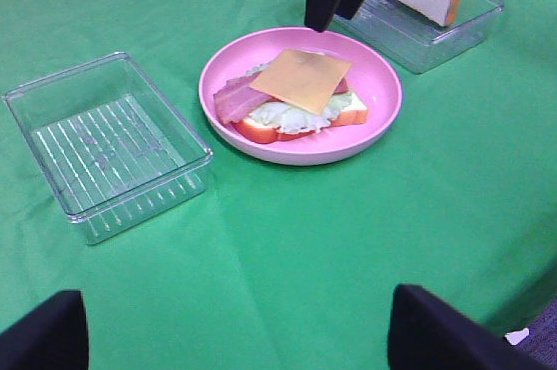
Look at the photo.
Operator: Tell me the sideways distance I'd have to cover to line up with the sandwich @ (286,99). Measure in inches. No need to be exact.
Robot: 2 in right.
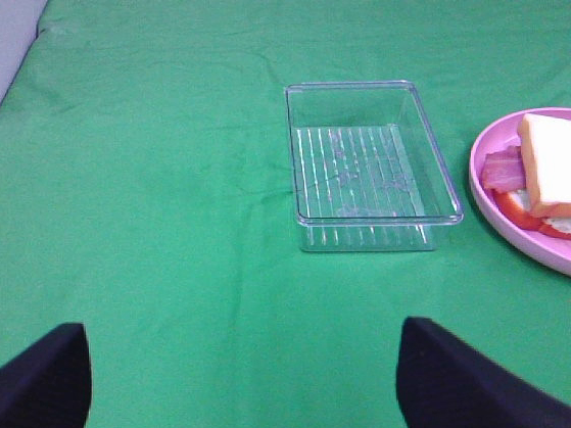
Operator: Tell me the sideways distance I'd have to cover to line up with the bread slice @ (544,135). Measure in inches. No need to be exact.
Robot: 11 in right.
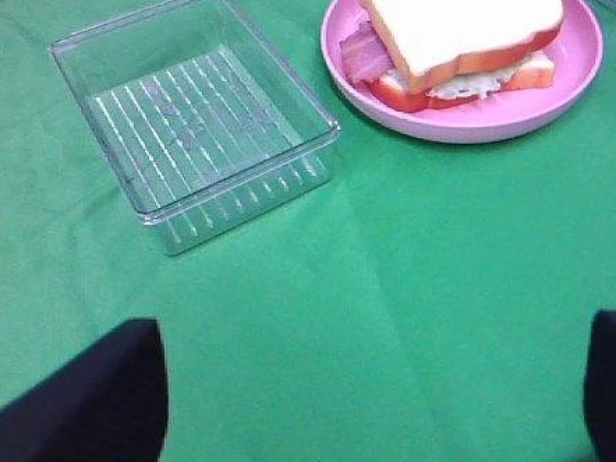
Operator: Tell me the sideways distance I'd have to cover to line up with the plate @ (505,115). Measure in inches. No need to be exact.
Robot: 4 in right.
